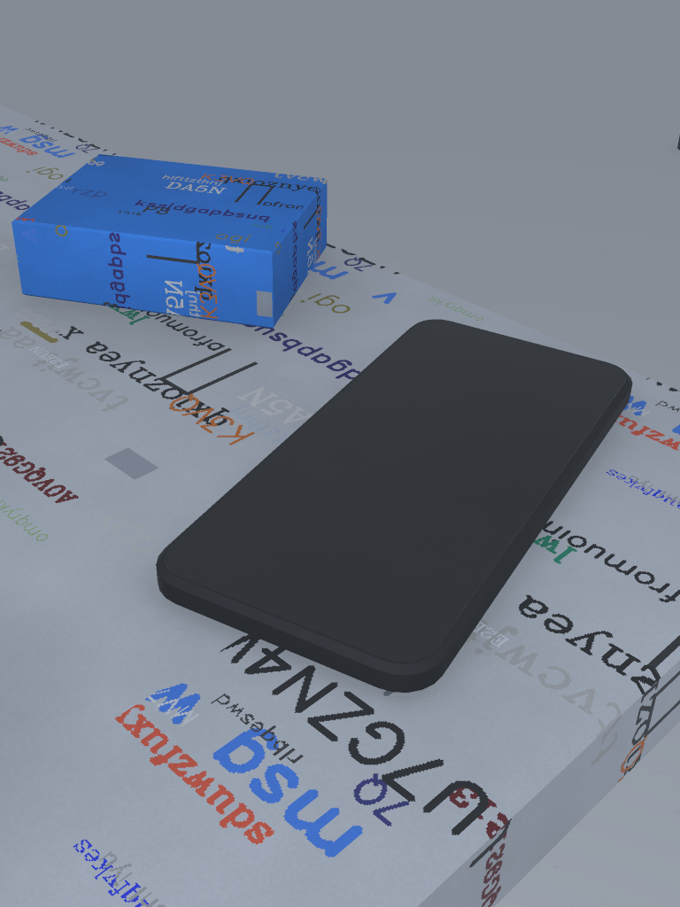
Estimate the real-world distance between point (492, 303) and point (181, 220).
69.5 inches

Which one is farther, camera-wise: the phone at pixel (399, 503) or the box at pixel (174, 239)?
the box

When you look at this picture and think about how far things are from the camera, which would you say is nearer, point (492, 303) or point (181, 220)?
point (181, 220)

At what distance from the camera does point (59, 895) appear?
7.7 inches

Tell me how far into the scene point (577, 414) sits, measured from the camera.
12.3 inches

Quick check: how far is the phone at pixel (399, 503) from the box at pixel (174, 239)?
5.2 inches

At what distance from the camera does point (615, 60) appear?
137.7 inches

